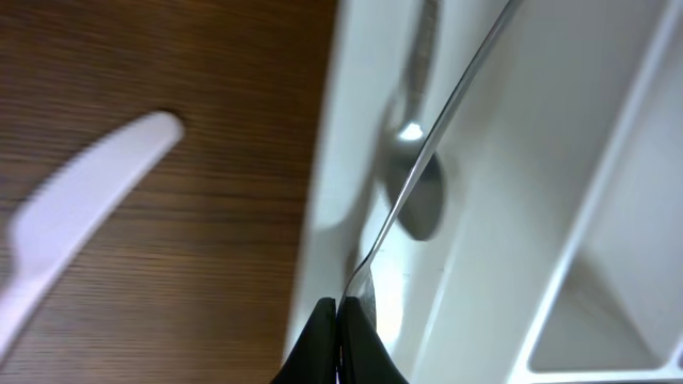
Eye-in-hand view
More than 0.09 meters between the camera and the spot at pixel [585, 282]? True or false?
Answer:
true
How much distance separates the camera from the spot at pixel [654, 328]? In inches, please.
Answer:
approximately 6.4 inches
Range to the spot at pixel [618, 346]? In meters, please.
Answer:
approximately 0.164 meters
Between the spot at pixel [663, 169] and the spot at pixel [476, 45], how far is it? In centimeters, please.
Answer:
approximately 11.3 centimeters
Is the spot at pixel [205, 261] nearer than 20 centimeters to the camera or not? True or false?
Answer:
true
